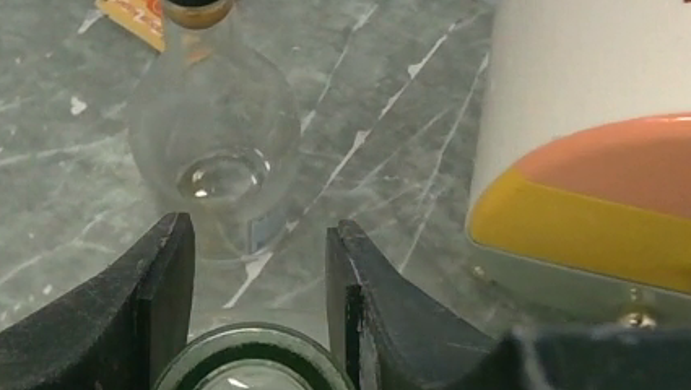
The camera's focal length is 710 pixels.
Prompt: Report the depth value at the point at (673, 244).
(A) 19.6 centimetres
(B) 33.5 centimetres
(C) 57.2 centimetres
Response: (B)

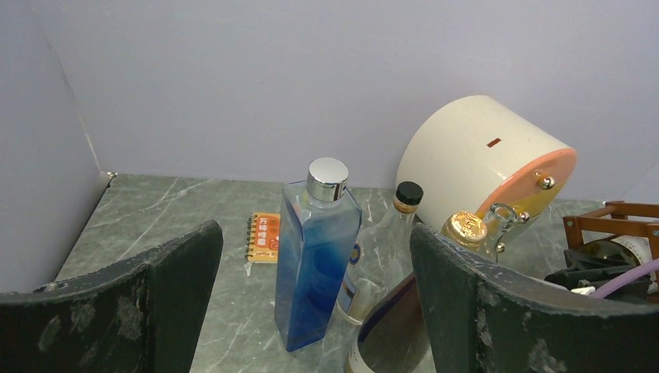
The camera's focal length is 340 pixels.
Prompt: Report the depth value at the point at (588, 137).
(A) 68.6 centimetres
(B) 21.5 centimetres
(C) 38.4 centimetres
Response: (A)

